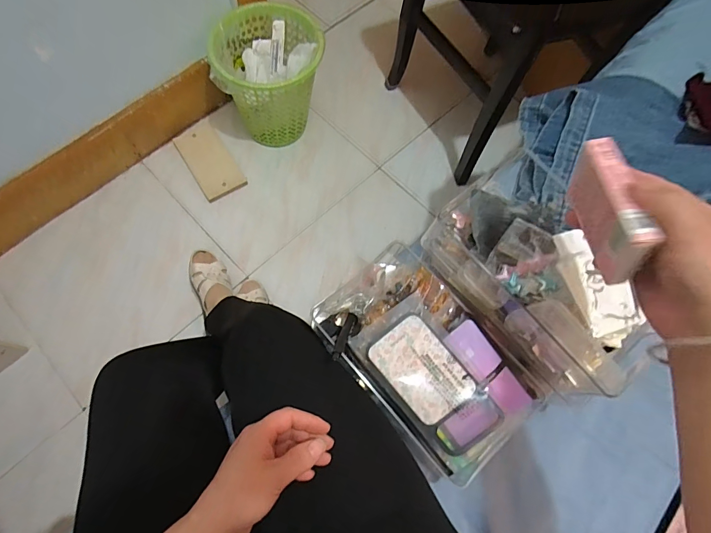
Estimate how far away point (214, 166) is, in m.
1.111
